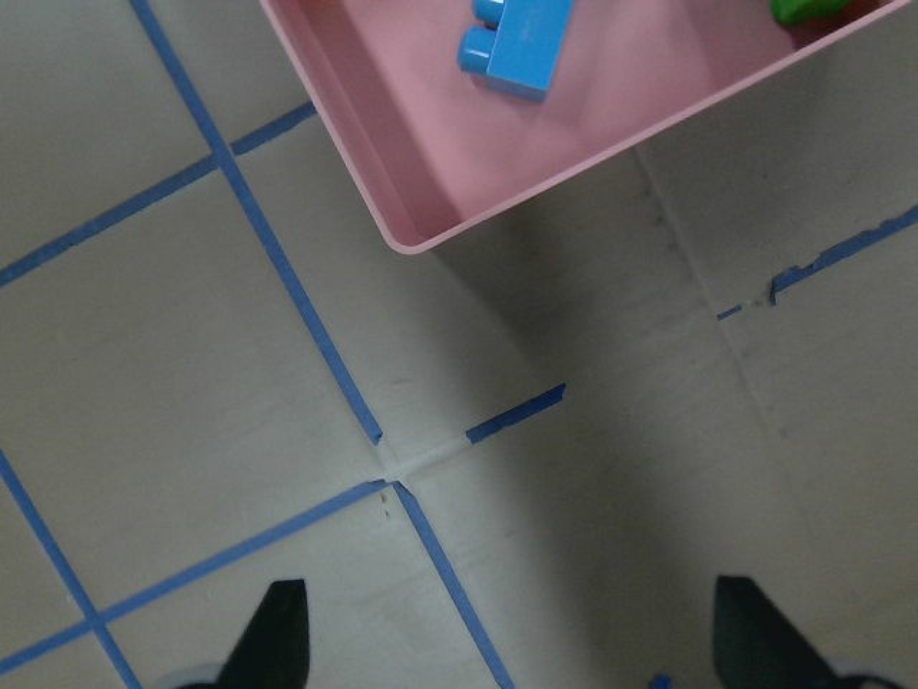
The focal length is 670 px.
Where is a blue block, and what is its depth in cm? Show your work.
Location: (514, 50)
Endpoints: (475, 27), (558, 52)
Apparent size = sqrt((558 - 475)^2 + (52 - 27)^2) = 87 px
Physical size ≈ 5.3 cm
Depth = focal length * physical size / apparent size = 670 * 5.3 / 87 = 40.8 cm
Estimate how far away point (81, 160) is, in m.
0.429
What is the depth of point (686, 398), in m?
0.441
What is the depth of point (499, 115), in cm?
42.2
